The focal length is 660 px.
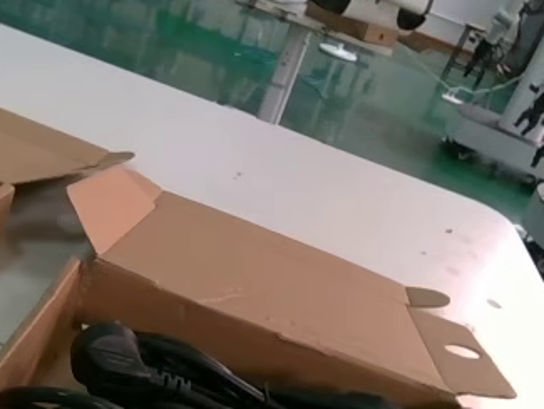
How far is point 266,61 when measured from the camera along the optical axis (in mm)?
3750

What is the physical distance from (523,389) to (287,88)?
5.033 ft

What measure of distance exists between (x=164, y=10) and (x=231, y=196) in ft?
11.888

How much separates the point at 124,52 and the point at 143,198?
9.201 feet

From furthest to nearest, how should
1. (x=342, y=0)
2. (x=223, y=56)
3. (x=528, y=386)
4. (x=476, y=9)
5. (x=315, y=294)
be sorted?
(x=476, y=9), (x=223, y=56), (x=342, y=0), (x=528, y=386), (x=315, y=294)

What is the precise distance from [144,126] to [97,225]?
314 mm

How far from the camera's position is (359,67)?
4144 mm

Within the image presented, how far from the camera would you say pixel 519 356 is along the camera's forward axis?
546mm

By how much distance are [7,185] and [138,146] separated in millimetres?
257

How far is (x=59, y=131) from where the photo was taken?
0.621 metres

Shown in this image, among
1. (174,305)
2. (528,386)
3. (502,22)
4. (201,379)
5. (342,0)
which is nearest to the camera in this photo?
(201,379)

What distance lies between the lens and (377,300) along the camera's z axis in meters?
0.492

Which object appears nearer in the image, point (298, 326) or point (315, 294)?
point (298, 326)

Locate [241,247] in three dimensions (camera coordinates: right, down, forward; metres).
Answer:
(-0.024, 0.033, 0.505)

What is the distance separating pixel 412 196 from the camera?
78.1 cm

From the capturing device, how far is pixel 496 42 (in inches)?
104.71

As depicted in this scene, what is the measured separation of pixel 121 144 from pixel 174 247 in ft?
0.764

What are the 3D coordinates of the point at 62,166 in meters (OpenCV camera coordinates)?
(-0.178, -0.032, 0.547)

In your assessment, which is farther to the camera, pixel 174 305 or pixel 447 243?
pixel 447 243

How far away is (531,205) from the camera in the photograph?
206.1cm

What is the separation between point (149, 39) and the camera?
3.453 meters

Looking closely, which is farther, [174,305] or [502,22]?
[502,22]

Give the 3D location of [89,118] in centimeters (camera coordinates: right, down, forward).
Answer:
(-19.4, -9.1, 68.6)
